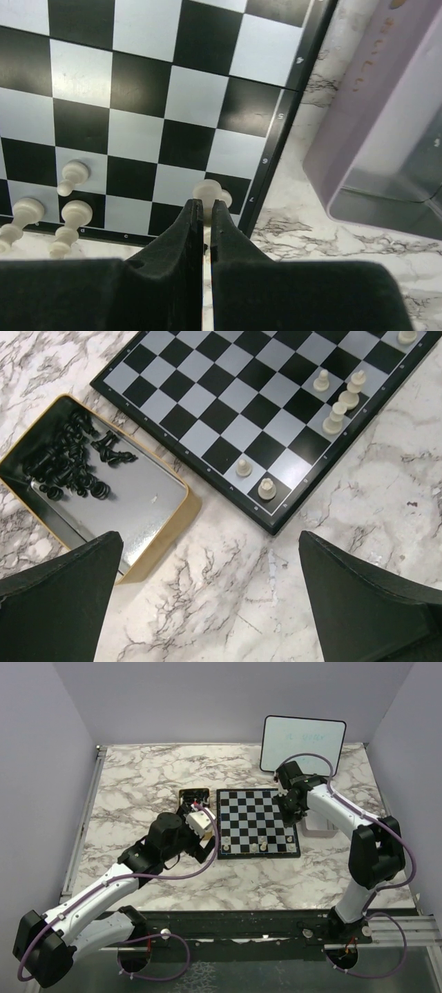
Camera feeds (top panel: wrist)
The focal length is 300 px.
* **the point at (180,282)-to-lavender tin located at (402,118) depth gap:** 0.139 meters
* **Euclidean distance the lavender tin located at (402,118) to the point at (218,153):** 0.126 meters
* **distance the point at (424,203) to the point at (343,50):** 0.146 meters
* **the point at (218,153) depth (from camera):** 0.192 meters
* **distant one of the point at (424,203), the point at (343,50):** the point at (424,203)
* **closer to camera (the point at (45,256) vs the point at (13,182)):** the point at (13,182)
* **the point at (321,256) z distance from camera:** 0.270 meters
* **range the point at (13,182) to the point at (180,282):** 0.186 meters
